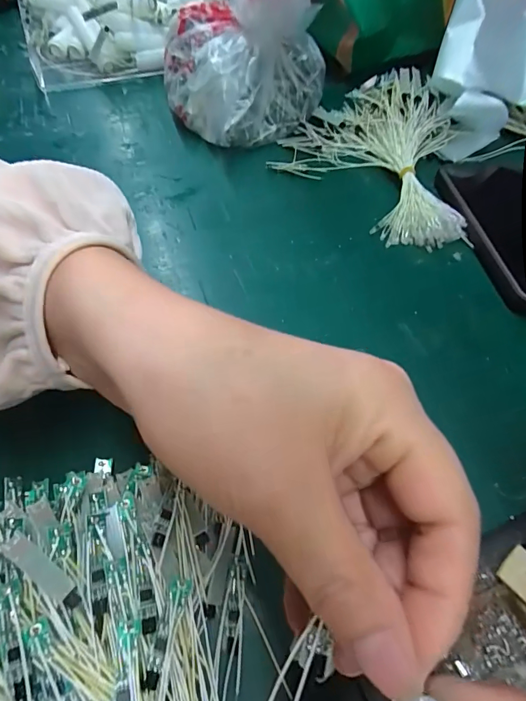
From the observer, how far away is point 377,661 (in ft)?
0.32

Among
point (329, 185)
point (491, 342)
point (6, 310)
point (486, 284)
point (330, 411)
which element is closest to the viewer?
point (330, 411)

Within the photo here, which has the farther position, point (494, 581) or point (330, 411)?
point (494, 581)

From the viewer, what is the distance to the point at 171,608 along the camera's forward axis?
16.1 cm

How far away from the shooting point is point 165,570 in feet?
0.56

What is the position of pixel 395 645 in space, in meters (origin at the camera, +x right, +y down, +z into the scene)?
(0.031, 0.069, 0.097)

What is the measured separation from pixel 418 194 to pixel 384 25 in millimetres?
223

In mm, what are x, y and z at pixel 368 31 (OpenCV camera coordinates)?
(107, -323, 417)

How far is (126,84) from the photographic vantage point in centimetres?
44.6

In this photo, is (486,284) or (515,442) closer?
(515,442)

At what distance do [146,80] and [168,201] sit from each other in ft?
0.70

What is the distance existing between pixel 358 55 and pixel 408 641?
0.51m

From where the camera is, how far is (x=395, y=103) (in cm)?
37.1

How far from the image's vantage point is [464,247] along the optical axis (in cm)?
31.8

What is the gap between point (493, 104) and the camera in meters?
0.35

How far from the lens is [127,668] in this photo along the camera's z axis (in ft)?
0.49

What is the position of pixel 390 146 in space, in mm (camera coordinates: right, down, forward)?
(111, -178, 359)

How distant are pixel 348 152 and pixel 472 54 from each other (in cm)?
12.8

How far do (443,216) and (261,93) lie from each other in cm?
19.4

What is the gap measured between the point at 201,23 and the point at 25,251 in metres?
0.35

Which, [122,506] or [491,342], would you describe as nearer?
[122,506]

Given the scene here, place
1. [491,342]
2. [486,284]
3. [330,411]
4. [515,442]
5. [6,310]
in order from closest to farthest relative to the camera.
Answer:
[330,411] → [6,310] → [515,442] → [491,342] → [486,284]

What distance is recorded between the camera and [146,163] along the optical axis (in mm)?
366
